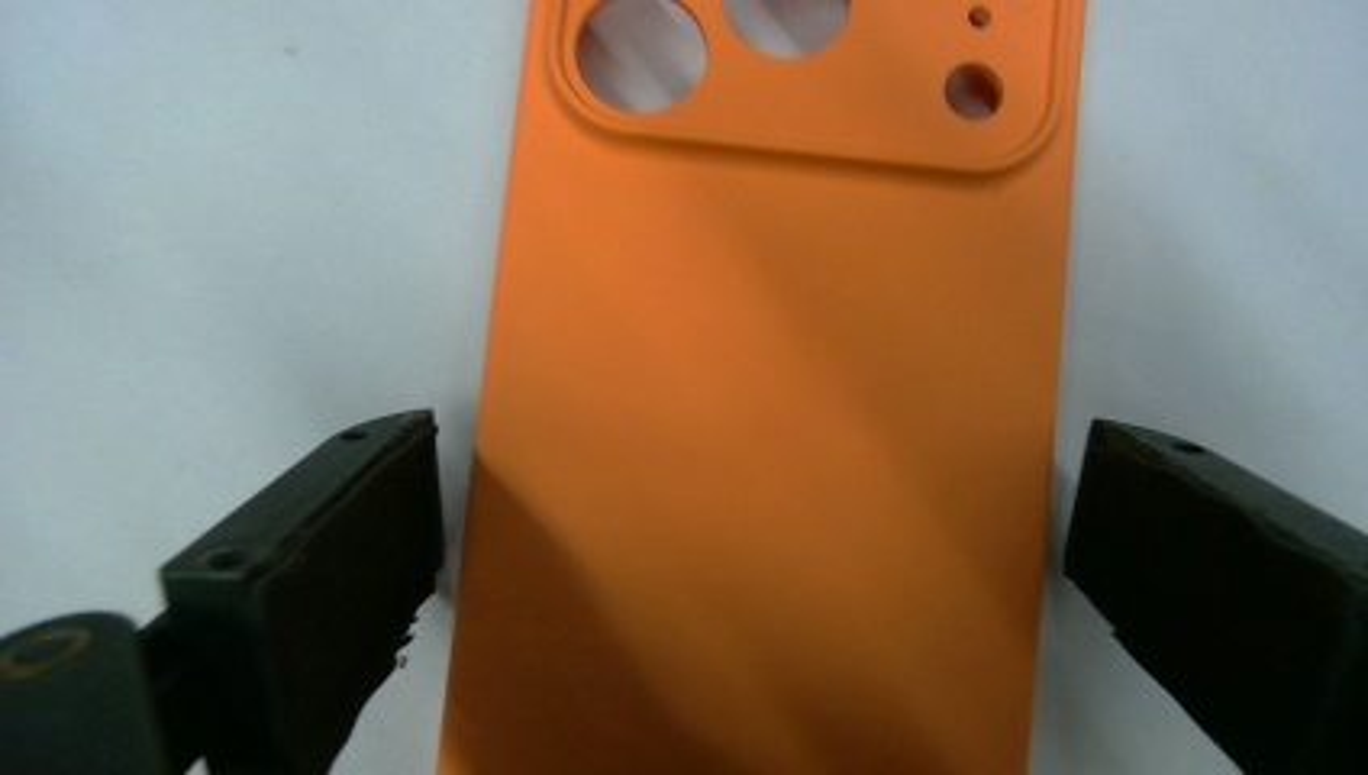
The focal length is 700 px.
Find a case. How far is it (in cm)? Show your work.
Location: (775, 402)
Edge pixels: (484, 367), (1054, 408)
Size in the image = sqrt((1054 - 484)^2 + (408 - 367)^2) = 571 px
Actual size: about 7.8 cm
Distance from the camera = focal length * actual size / size in the image = 700 * 7.8 / 571 = 9.6 cm
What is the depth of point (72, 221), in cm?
10.2
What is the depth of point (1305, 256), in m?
0.101
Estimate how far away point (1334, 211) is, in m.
0.102
